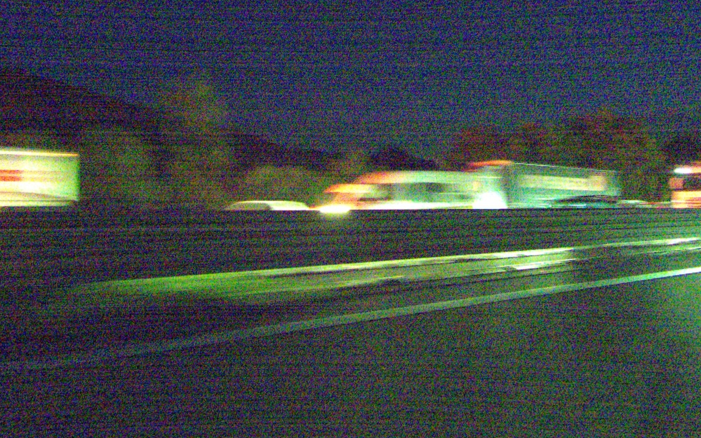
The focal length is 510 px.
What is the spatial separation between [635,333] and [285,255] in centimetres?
426

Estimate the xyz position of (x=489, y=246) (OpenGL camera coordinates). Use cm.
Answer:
(253, -47, -968)

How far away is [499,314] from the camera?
6.46m

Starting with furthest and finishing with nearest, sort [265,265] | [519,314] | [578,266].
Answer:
[578,266]
[265,265]
[519,314]

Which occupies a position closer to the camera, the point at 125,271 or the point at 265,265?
the point at 125,271

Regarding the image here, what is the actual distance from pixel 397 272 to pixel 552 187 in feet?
102

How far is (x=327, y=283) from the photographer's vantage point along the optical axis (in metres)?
7.68

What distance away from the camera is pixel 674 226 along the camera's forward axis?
45.4ft

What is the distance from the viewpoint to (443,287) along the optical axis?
26.3 feet

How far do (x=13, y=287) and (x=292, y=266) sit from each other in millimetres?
3427

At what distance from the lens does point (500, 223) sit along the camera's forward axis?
996cm

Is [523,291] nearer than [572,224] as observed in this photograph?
Yes

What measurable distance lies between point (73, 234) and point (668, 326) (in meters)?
6.83

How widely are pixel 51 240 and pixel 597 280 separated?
27.5 feet

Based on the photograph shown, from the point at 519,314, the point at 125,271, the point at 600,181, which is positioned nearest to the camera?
the point at 125,271

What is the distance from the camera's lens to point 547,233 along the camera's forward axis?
35.1 ft

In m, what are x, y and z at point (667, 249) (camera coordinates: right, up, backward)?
(8.27, -0.75, -14.25)

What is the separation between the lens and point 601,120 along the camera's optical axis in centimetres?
5695

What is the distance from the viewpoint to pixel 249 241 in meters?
6.82

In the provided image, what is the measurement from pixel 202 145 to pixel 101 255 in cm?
3099

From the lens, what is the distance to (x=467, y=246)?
9349 mm

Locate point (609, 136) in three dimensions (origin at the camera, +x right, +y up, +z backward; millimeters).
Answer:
(27525, 8607, -57091)

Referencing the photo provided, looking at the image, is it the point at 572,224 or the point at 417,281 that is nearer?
the point at 417,281
